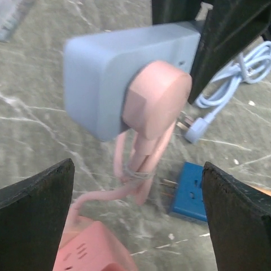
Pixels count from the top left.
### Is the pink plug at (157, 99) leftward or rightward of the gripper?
right

